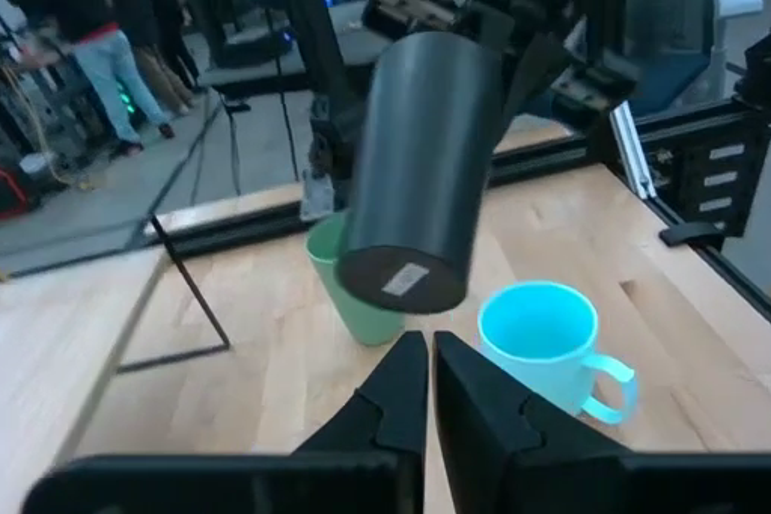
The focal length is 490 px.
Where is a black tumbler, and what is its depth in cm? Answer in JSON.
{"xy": [432, 121], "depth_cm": 22.0}
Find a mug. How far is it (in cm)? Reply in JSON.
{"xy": [536, 317], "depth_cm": 40.1}
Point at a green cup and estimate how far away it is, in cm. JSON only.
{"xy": [375, 324], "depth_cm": 48.8}
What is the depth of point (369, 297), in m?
0.227
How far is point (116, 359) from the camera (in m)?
0.359
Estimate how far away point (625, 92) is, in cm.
32.4
